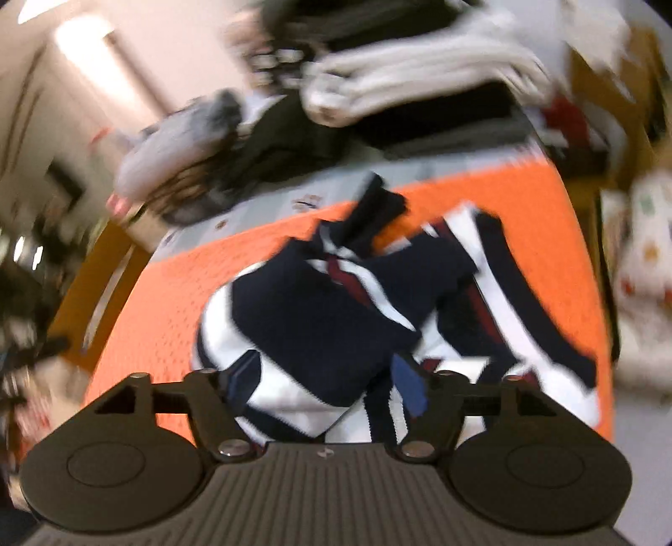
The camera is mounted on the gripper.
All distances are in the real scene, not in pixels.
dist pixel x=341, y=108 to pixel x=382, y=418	34.7 cm.
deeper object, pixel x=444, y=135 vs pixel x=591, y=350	Pixel x=444, y=135.
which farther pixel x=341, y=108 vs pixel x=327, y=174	Pixel x=327, y=174.
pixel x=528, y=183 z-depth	29.4 cm.
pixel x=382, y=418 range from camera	22.0 cm.
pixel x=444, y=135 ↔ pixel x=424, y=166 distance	5.4 cm.
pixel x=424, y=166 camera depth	39.2 cm.
